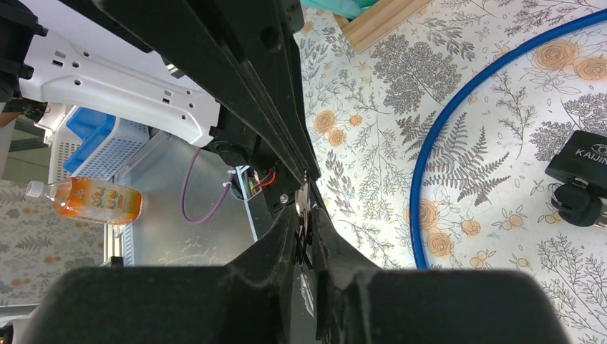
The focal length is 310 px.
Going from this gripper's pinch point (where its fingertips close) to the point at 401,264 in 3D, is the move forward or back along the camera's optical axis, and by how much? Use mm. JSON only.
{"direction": "forward", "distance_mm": 229}

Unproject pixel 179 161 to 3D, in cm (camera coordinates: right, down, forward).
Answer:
(-28.8, -3.2, 70.0)

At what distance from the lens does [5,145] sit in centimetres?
206.4

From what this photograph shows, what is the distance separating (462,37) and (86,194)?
2.393ft

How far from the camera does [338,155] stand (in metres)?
0.473

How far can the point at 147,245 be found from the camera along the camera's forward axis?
0.673 meters

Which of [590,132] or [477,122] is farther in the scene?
[477,122]

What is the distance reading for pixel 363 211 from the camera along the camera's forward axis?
425 millimetres

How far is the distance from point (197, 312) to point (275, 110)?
112 mm

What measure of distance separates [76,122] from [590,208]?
3.570 ft

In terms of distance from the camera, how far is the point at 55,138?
3.072 ft

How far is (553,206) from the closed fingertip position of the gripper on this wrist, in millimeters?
286

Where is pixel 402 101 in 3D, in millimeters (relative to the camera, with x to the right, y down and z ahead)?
(137, -106, 441)

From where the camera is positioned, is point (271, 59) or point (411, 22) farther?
point (411, 22)

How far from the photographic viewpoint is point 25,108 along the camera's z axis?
105.1cm

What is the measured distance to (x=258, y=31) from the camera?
0.111 meters

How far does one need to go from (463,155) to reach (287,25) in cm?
30.4

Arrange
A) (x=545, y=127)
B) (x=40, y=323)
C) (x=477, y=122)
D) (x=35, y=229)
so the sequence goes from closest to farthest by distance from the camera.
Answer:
(x=40, y=323)
(x=545, y=127)
(x=477, y=122)
(x=35, y=229)

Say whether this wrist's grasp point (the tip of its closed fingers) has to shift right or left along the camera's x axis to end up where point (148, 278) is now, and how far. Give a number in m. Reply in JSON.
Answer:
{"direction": "left", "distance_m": 0.016}

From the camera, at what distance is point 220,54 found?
0.367 feet

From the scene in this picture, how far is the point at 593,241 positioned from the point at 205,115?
1.448 feet

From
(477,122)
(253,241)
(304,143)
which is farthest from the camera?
(253,241)

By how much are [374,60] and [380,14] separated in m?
0.065

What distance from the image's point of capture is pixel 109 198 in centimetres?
66.1

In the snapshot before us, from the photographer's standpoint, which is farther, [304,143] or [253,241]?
[253,241]

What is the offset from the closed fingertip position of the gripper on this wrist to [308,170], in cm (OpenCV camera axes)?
(0.2, -2.1, 1.1)

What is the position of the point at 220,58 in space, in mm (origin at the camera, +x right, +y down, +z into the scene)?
(-31, -43, 113)
